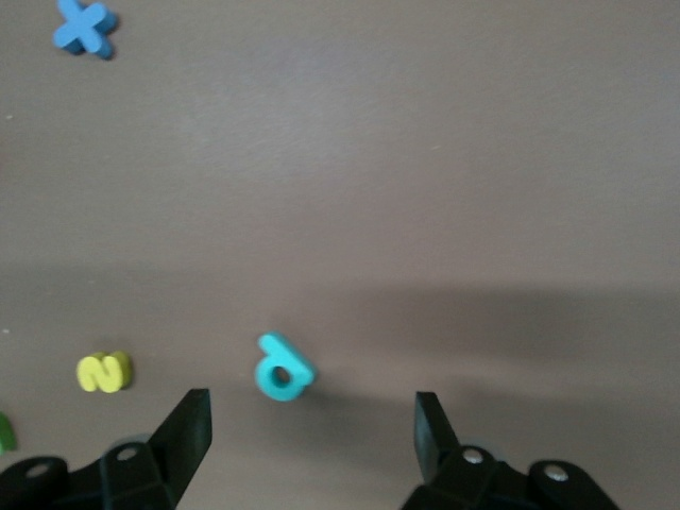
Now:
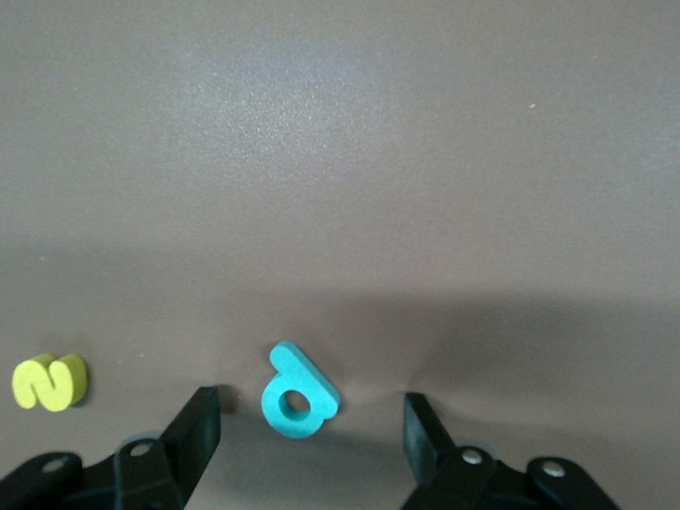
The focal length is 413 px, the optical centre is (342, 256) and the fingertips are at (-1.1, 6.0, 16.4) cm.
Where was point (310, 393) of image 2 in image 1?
[291, 367]
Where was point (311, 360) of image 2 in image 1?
[292, 344]
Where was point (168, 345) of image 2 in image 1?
[187, 340]
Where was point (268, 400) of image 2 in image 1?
[260, 374]
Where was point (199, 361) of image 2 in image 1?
[211, 350]
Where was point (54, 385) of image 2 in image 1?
[108, 373]
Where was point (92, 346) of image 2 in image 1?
[132, 344]
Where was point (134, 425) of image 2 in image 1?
[168, 401]
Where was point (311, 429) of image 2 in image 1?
[295, 394]
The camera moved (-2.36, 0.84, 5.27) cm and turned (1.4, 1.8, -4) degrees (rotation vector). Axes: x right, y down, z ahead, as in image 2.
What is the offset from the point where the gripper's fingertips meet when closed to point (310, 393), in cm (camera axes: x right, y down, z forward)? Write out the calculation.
Match in image 1: (291, 367)
Lens distortion: small
Corrected for the turn = (291, 367) rotated by (-1.4, -1.8, 4) degrees = (269, 374)
Disparity in x = 269 − 310 = -41 px
Pixels from centre = 269 − 342 = -73 px
Depth = (focal length × move right − pixels from centre × move ahead) / disparity = (413 × (-2.36) − (-73) × 5.27) / (-41) = (-974.68 − (-384.71)) / (-41) = -589.97 / (-41) = 14.4 cm
Right of the camera = (x − centre x) × depth / focal length = (310 − 342) × 14.4 / 413 = -1.1 cm
Down from the camera = (y − centre y) × depth / focal length = (393 − 256) × 14.4 / 413 = 4.8 cm
From the fingertips = (right, down, depth) − fingertips = (-1.1, 4.8, 14.4) − (-1.1, 6.0, 16.4) = (0.0, -1.2, -2.0) cm
Between the fingers? maybe
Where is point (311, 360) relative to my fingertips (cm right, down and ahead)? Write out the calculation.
Match in image 1: (292, 344)
Lens distortion: small
Corrected for the turn = (292, 344) rotated by (-1.4, -1.8, 4) degrees = (272, 351)
Disparity in x = 272 − 311 = -39 px
Pixels from centre = 272 − 342 = -70 px
Depth = (focal length × move right − pixels from centre × move ahead) / disparity = (413 × (-2.36) − (-70) × 5.27) / (-39) = (-974.68 − (-368.9)) / (-39) = -605.78 / (-39) = 15.5 cm
Right of the camera = (x − centre x) × depth / focal length = (311 − 342) × 15.5 / 413 = -1.2 cm
Down from the camera = (y − centre y) × depth / focal length = (360 − 256) × 15.5 / 413 = 3.9 cm
From the fingertips = (right, down, depth) − fingertips = (-1.2, 3.9, 15.5) − (-1.1, 6.0, 16.4) = (-0.1, -2.1, -0.9) cm
Between the fingers? no
